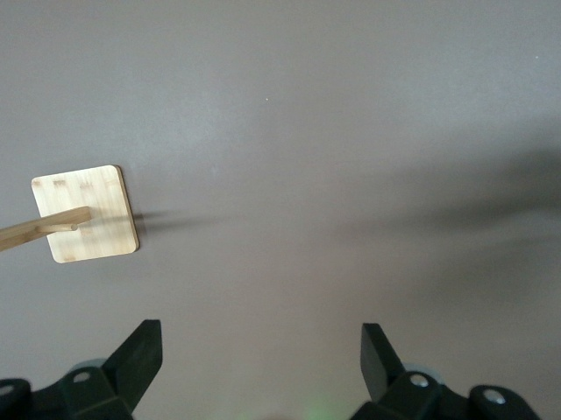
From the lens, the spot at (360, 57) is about 54 centimeters away.
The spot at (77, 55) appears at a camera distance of 55 centimeters.
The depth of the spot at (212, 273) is 62 centimeters.
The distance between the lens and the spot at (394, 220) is 59 centimeters.
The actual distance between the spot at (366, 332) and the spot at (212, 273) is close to 51 centimeters.
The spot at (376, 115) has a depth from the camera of 56 centimeters.
